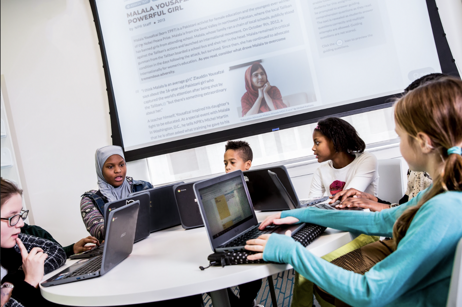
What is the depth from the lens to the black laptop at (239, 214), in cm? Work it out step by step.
Edges: (214, 251), (304, 223)
Physical span across the view ~ 33.7 cm
Span in the image = sqrt((304 - 214)**2 + (251 - 223)**2) = 94 px
Focal length ~ 330 px
Distance from the camera = focal length * physical span / span in the image = 330 * 33.7 / 94 = 118.3 cm
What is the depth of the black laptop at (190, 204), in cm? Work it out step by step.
Edges: (185, 183), (194, 227)
Physical span across the view ~ 23.3 cm
Span in the image = sqrt((194 - 185)**2 + (227 - 183)**2) = 45 px
Distance from the camera = focal length * physical span / span in the image = 330 * 23.3 / 45 = 170.9 cm
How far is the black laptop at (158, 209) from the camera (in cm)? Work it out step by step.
Edges: (130, 195), (184, 182)
Physical span across the view ~ 30.3 cm
Span in the image = sqrt((184 - 130)**2 + (195 - 182)**2) = 56 px
Distance from the camera = focal length * physical span / span in the image = 330 * 30.3 / 56 = 178.6 cm
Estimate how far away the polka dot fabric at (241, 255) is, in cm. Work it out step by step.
Edges: (209, 265), (326, 228)
Physical span across the view ~ 37.5 cm
Span in the image = sqrt((326 - 209)**2 + (265 - 228)**2) = 123 px
Distance from the camera = focal length * physical span / span in the image = 330 * 37.5 / 123 = 100.6 cm
